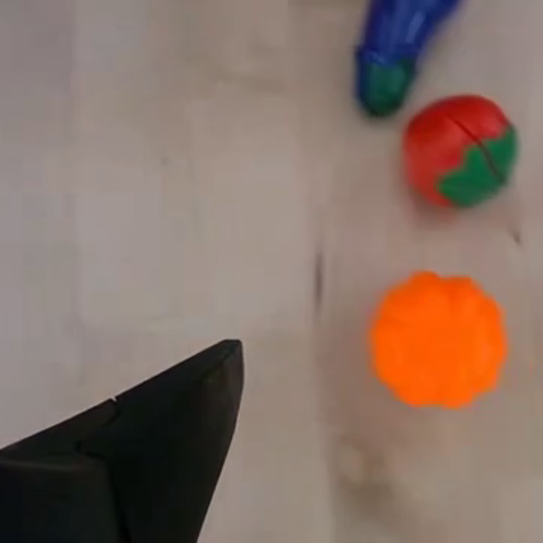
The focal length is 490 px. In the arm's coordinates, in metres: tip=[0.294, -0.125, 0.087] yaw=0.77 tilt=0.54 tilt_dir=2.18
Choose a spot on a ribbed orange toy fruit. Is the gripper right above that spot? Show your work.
Ribbed orange toy fruit: at (438, 338)
Where the gripper would land: (344, 363)
Error right in the picture ~ 0.029 m
Error up in the picture ~ 0.008 m
Picture right, in the arm's axes = (cos(yaw), sin(yaw)) = (cos(0.77), sin(0.77)) = (0.718, 0.696)
Picture up, in the arm's axes = (-sin(yaw), cos(yaw)) = (-0.696, 0.718)
Move = error right * picture right + error up * picture up = 0.029 * (0.718, 0.696) + 0.008 * (-0.696, 0.718) = (0.015, 0.026) m
Goal = tip + move = (0.294, -0.125) + (0.015, 0.026) = (0.309, -0.099) m
Distance to move = sqrt(0.015**2 + 0.026**2) = 0.030 m
Lined up (within 0.02 m)? 0.030 >= 0.02, so no
